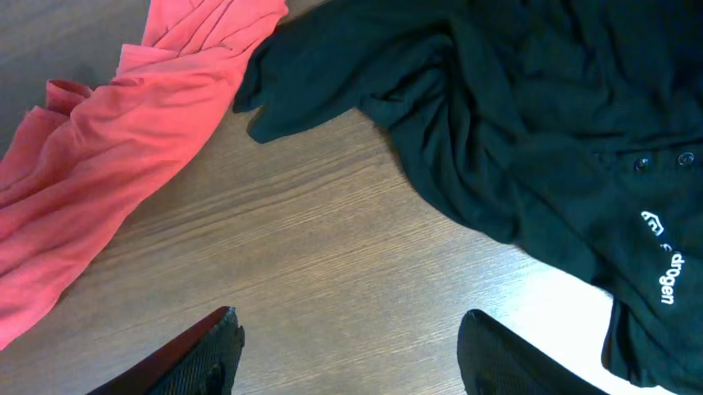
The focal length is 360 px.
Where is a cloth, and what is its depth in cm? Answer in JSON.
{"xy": [101, 147], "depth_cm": 34.3}
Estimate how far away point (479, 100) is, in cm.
30.7
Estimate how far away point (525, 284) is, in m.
0.342
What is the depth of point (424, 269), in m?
0.353
